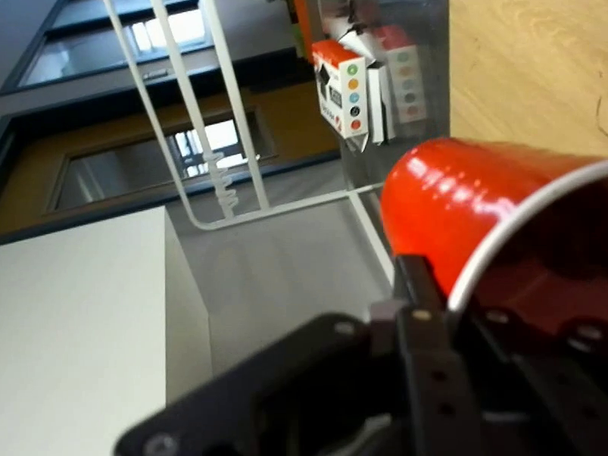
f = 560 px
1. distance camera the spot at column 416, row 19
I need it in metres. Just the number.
0.783
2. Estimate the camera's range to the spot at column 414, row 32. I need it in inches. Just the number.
31.7
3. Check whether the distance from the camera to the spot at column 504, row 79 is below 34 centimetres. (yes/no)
no
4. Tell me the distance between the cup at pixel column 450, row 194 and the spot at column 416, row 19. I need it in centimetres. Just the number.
69.0
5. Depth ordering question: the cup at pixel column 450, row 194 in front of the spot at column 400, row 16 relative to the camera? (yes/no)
yes
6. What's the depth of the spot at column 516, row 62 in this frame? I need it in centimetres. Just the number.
52.4
